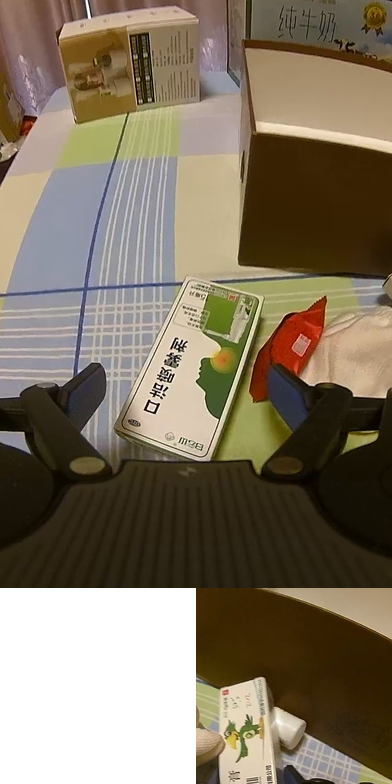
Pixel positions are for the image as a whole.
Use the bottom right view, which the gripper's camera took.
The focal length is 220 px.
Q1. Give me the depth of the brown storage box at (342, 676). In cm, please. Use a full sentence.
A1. The brown storage box at (342, 676) is at a depth of 15.0 cm.

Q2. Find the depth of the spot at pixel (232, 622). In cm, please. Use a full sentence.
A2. The z-distance from the camera to the spot at pixel (232, 622) is 16.4 cm.

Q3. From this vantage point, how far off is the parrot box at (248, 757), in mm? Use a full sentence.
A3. The range from the camera to the parrot box at (248, 757) is 140 mm.

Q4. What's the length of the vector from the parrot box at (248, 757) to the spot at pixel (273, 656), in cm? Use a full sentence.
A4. The real-world distance between the parrot box at (248, 757) and the spot at pixel (273, 656) is approximately 7.5 cm.

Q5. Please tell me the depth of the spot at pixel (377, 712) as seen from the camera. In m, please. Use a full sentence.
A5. The camera sees the spot at pixel (377, 712) at a depth of 0.154 m.

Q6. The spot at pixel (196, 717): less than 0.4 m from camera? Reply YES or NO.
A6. YES

